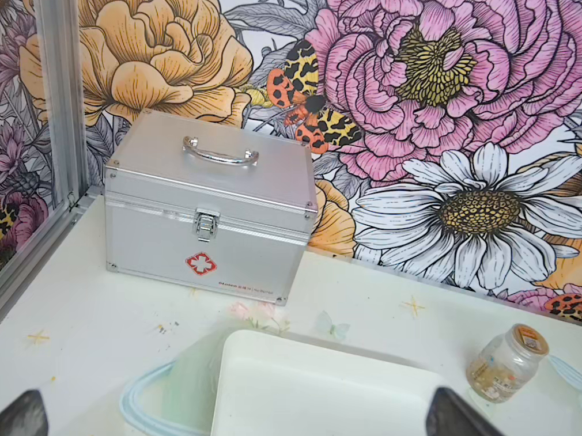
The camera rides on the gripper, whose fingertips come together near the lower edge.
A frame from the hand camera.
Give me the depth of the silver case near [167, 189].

approx. 45.2 centimetres

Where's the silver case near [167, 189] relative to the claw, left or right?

left

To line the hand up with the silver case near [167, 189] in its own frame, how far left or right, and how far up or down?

8.7 centimetres left and 11.1 centimetres down

